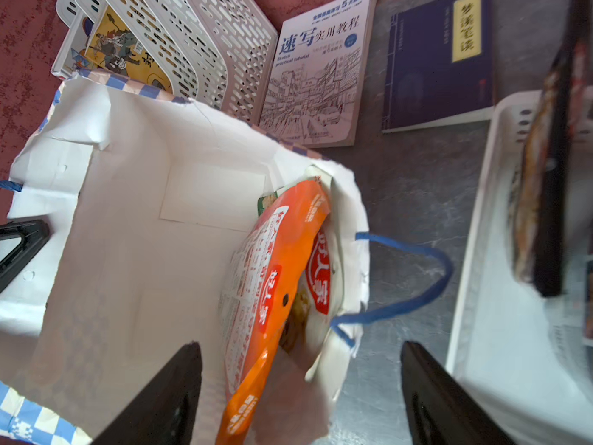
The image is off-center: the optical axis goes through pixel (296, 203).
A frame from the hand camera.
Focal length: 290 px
Q1. Write the position of the orange packet relative to the camera as x, y, z, in m, using the axes x forward, y left, z up.
A1. (0.173, 0.017, -0.036)

Q2. Work out the vector from the gripper's fingertips to the dark blue book, giving x, y, z in m along the camera axes x forward, y left, z up.
A2. (0.271, -0.182, 0.179)

